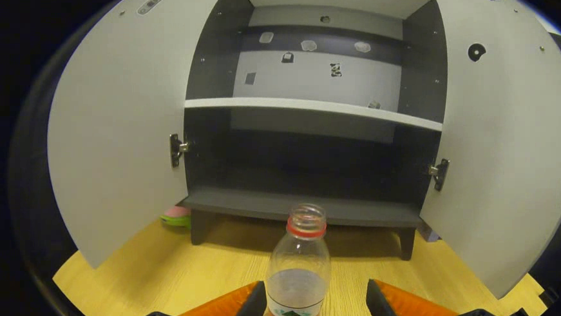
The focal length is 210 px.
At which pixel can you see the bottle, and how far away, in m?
[297, 283], 0.125 m

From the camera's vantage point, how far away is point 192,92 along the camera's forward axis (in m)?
0.35

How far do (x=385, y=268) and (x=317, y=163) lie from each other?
33.6cm

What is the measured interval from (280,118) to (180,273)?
0.46 meters

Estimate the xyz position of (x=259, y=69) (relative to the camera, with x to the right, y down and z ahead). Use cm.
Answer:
(-7.3, -29.9, 56.7)

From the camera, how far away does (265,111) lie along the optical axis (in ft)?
1.75

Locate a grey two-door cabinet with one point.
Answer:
(319,112)

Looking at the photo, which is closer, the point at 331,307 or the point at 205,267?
the point at 331,307

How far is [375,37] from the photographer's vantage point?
49.2 cm

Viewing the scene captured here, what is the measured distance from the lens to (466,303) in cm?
15.3

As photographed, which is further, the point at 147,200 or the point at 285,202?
the point at 285,202

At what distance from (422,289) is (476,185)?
228mm

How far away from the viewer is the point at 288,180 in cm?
46.6

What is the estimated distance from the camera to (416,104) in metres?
0.40

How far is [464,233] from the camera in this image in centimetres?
17.3

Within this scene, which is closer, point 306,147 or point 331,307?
point 331,307

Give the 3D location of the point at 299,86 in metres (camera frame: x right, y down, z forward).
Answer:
(0.045, -0.236, 0.561)

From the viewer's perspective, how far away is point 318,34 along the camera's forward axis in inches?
20.54

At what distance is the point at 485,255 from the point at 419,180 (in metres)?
0.22
